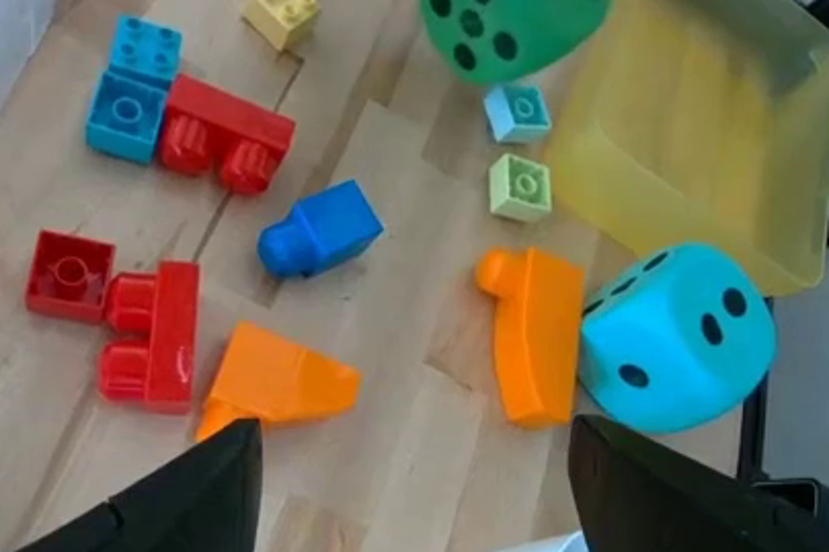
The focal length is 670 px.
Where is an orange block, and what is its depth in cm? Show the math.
Location: (530, 280)
Endpoints: (530, 249), (530, 425)
Size in pixels = 425 - 249 = 176 px
Real size: about 9.9 cm
Depth = focal length * real size / size in pixels = 670 * 9.9 / 176 = 37.7 cm
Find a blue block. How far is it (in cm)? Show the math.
Location: (329, 228)
Endpoints: (264, 259), (370, 206)
Size in pixels = sqrt((370 - 264)^2 + (259 - 206)^2) = 119 px
Real size: about 6.2 cm
Depth = focal length * real size / size in pixels = 670 * 6.2 / 119 = 34.9 cm
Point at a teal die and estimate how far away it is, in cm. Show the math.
Location: (676, 353)
Endpoints: (594, 396), (754, 289)
Size in pixels = sqrt((754 - 594)^2 + (396 - 289)^2) = 192 px
Real size: about 10.4 cm
Depth = focal length * real size / size in pixels = 670 * 10.4 / 192 = 36.3 cm
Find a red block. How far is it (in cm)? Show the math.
Location: (220, 126)
Endpoints: (165, 116), (278, 164)
Size in pixels = sqrt((278 - 165)^2 + (164 - 116)^2) = 123 px
Real size: about 5.9 cm
Depth = focal length * real size / size in pixels = 670 * 5.9 / 123 = 32.1 cm
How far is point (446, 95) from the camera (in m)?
0.432
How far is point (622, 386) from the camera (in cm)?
37.3
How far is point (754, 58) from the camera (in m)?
0.574
